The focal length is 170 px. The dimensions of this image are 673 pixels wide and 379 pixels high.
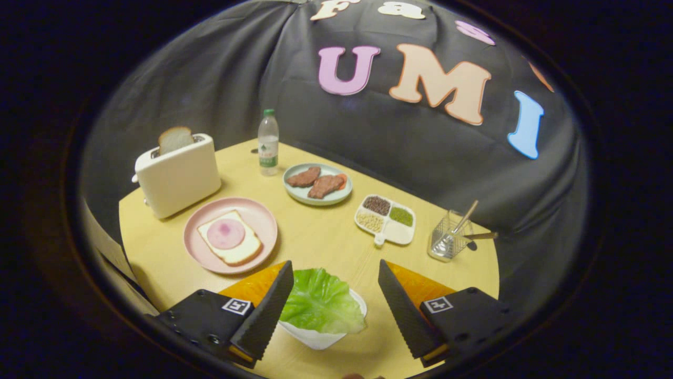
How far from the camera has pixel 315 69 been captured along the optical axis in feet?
1.783

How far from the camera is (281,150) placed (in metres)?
0.680

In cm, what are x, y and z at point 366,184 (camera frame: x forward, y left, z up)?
(55.8, -8.6, 4.4)

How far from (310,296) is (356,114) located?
0.662 m

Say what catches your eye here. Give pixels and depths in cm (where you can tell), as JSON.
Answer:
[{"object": "yellow table", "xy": [315, 237], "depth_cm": 34.3}, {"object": "divided white dish", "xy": [399, 236], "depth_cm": 36.0}, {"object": "water bottle", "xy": [268, 143]}, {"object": "pink plate", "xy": [263, 215], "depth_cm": 33.5}, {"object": "wire holder", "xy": [446, 240]}, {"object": "cream toaster", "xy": [179, 176]}]

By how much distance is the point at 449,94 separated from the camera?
0.374 metres

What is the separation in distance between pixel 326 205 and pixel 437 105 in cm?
51.2

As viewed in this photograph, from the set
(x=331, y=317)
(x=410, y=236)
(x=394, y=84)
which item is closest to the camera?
(x=331, y=317)

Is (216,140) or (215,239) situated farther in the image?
(216,140)

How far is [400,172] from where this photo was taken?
2.088 ft

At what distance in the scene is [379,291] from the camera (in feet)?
0.835

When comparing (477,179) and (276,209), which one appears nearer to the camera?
(276,209)

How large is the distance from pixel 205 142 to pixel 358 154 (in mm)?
560

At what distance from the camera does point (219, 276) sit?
20.9 centimetres

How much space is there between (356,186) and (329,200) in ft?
0.504

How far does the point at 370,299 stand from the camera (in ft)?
0.783

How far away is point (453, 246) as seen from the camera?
0.318m

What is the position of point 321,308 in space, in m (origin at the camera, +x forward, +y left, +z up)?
(0.197, 0.027, -0.184)
